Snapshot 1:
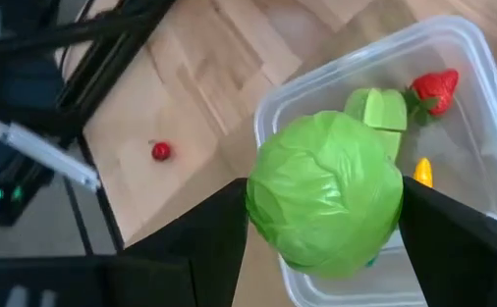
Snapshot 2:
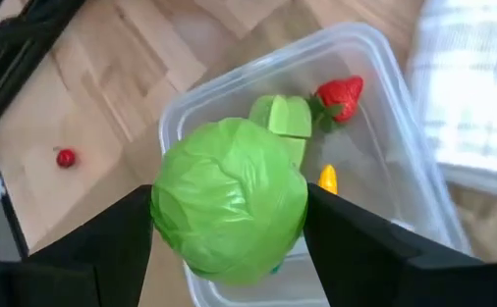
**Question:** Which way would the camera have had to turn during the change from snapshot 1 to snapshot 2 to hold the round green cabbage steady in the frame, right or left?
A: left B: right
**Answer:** A

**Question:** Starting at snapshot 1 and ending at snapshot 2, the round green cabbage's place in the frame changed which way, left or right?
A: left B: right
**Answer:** A

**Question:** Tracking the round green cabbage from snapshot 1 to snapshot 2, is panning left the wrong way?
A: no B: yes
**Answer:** A

